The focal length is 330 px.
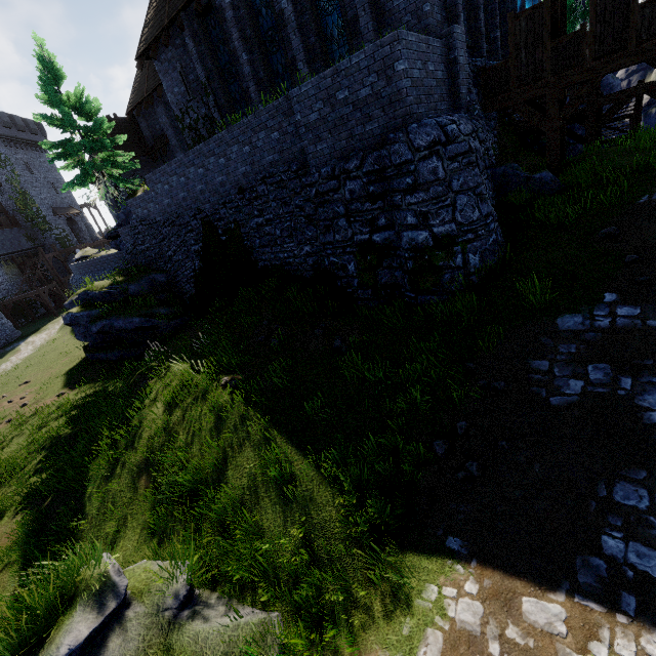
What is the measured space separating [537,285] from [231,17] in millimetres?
16412

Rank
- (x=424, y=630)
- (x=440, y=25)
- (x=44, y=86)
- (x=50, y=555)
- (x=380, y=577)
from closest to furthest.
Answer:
(x=424, y=630) → (x=380, y=577) → (x=50, y=555) → (x=440, y=25) → (x=44, y=86)

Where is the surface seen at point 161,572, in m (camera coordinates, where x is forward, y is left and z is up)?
(5.44, 2.76, -4.06)

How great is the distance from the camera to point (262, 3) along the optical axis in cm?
1327

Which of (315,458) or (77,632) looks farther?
(315,458)

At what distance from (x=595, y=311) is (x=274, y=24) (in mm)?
15866

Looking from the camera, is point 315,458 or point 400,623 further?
point 315,458

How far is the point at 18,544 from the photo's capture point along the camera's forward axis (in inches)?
284

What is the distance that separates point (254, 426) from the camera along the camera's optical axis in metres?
7.48

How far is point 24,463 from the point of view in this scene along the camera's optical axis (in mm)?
10836

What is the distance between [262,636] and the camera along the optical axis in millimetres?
4566

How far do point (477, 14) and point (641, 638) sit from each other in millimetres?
18976

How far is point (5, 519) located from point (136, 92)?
28.0 m

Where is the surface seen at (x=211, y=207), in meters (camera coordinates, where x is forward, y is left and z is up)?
(14.22, 5.04, 5.22)

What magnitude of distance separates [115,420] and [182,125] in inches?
689

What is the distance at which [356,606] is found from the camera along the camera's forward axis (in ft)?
15.5

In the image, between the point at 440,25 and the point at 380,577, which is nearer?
the point at 380,577

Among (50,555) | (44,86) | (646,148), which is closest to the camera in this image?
(50,555)

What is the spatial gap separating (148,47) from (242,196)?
12.0m

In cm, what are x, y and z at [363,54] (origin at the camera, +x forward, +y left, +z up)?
(799, -86, 665)

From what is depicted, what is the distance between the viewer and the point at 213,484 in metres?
6.96

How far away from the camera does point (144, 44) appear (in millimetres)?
17344

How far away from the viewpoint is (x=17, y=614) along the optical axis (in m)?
4.55
